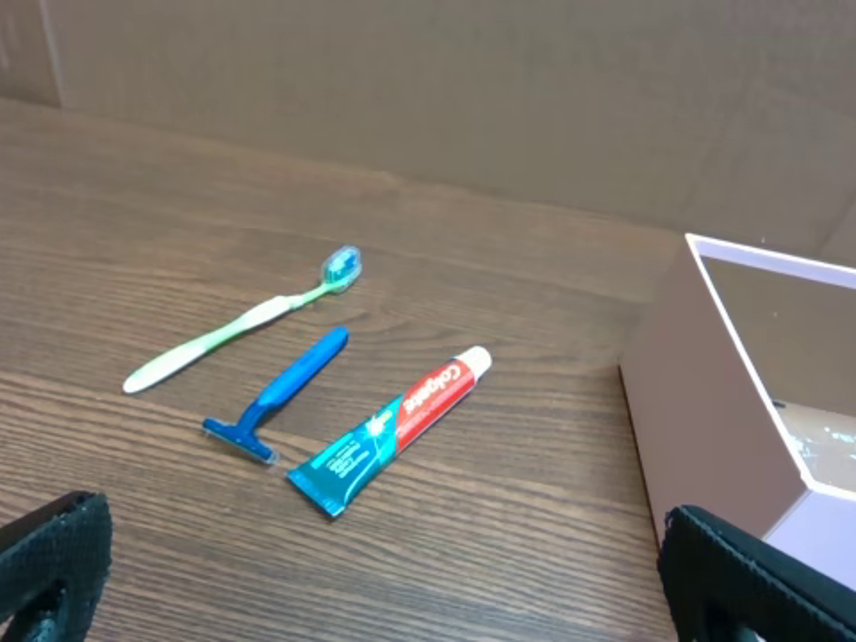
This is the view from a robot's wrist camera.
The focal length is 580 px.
Operator: If you want to line up with the blue plastic handle near (323,350), is it a left or a right move?
Robot: Should be left.
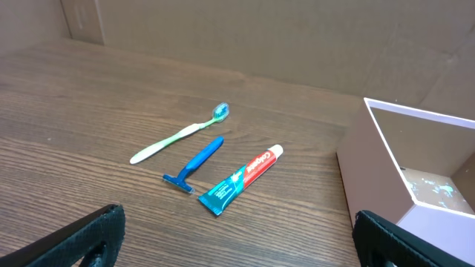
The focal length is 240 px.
Operator: If you want to line up with the toothbrush near (221,110), is it a left or a right move?
Robot: Should be left.
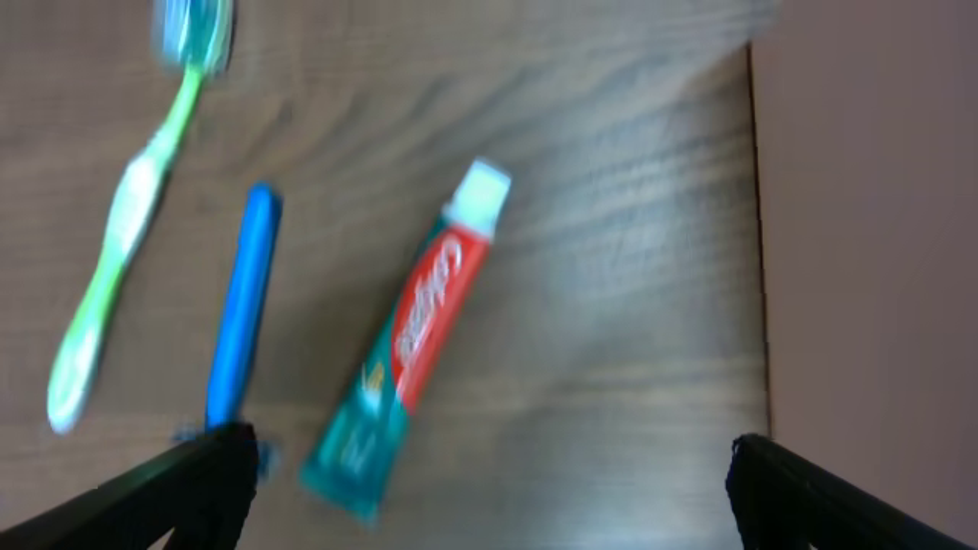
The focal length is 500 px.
Operator: If you want to line up with the green toothbrush, is it a left or a right move?
Robot: Should be left.
